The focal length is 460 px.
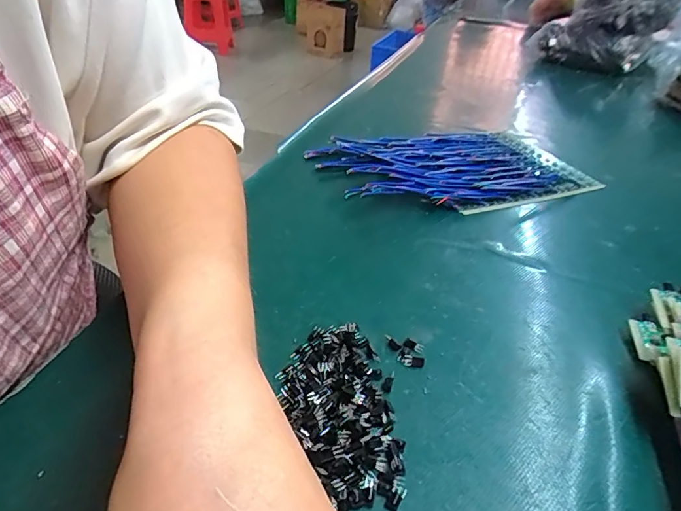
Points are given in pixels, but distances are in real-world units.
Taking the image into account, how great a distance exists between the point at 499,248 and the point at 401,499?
0.772 ft

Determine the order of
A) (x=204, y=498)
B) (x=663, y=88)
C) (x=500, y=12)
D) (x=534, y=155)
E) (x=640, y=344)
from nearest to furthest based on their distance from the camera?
(x=204, y=498)
(x=640, y=344)
(x=534, y=155)
(x=663, y=88)
(x=500, y=12)

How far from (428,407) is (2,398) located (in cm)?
21.6

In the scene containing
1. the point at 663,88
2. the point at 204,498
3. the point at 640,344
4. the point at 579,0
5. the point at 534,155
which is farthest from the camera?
the point at 579,0

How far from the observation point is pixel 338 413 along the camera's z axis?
229mm

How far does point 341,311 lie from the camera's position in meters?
0.30

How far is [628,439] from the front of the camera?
0.812 ft

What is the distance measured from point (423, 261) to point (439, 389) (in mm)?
125

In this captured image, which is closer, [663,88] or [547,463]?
[547,463]

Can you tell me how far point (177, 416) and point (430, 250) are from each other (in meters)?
0.28

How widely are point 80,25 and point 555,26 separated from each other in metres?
1.08

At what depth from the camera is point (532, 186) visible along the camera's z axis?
0.48 metres

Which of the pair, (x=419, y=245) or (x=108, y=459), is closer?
(x=108, y=459)

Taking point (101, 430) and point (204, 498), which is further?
point (101, 430)

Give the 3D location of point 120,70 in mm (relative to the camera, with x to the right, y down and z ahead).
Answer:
(-112, -94, 237)

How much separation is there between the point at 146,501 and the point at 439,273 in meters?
0.27

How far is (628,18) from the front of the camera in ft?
3.17

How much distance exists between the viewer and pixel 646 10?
921mm

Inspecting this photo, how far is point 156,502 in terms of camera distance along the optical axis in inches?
4.76

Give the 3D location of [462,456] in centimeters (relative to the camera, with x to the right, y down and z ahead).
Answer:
(6.0, 9.9, 22.7)

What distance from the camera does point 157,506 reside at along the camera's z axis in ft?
0.40

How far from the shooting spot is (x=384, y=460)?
0.22m

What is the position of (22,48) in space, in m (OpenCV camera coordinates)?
(-0.127, -0.083, 0.186)
